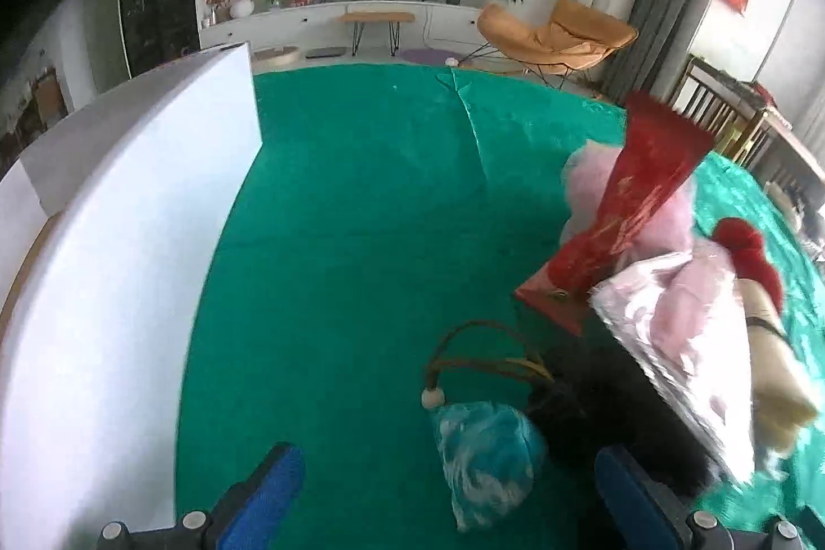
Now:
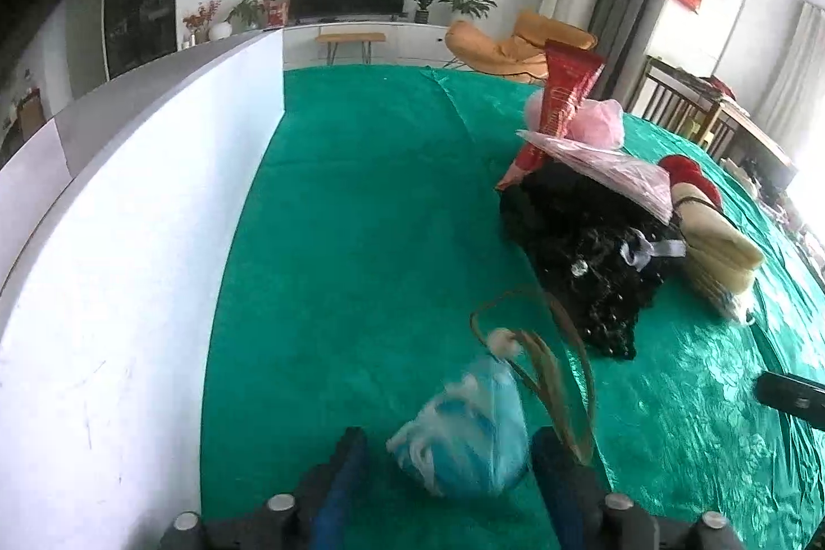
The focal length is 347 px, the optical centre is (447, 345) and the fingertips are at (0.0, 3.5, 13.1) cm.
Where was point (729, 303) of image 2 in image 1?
[766, 454]
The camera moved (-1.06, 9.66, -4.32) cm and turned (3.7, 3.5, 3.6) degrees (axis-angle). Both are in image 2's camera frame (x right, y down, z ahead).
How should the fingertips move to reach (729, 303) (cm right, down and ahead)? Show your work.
Match in image 1: (766, 454)
Lens distortion: too large to triangulate
Estimated depth ≈ 18.8 cm
Right of the camera ≈ 20.4 cm
Down from the camera ≈ -3.1 cm
Offset = (right, down, depth) - fingertips = (20.4, -3.1, 18.8) - (0.0, 3.5, 13.1) = (20.4, -6.6, 5.7) cm
Between the fingers? no
